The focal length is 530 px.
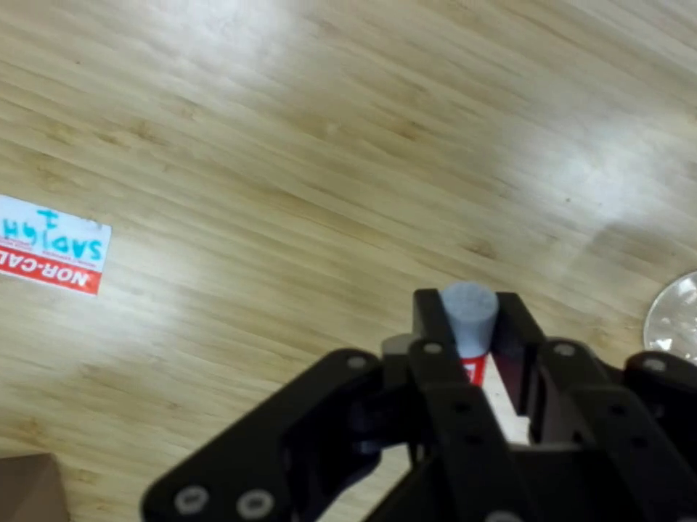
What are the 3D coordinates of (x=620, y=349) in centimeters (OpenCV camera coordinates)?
(15.6, 5.0, 29.7)

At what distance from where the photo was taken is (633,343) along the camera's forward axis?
0.30 metres

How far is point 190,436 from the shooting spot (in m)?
0.30

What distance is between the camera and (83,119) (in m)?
0.24

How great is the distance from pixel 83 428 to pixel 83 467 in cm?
2.5

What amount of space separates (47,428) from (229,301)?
0.12 metres

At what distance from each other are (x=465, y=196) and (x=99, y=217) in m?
0.18

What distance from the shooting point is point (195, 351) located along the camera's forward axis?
0.926 feet

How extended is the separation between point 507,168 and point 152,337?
19.9cm

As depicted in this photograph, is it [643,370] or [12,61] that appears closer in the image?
[643,370]

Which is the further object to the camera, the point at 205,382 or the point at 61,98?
the point at 205,382

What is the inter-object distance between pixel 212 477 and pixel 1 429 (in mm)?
264

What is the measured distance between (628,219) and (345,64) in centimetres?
16.6

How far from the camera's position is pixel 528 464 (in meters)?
0.09

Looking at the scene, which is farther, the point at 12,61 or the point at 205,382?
the point at 205,382

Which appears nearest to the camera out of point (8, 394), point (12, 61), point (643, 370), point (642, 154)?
point (643, 370)

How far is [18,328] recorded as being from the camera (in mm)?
272

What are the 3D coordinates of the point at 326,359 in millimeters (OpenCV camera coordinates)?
(-5, 23, 122)

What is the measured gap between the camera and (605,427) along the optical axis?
0.297 ft

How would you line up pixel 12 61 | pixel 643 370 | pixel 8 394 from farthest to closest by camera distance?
1. pixel 8 394
2. pixel 12 61
3. pixel 643 370

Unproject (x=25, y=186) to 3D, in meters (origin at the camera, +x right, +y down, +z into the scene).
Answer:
(-0.146, -0.034, 0.250)

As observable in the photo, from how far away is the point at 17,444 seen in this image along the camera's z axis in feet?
0.96

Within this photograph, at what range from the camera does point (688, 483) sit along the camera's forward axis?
7.4 cm
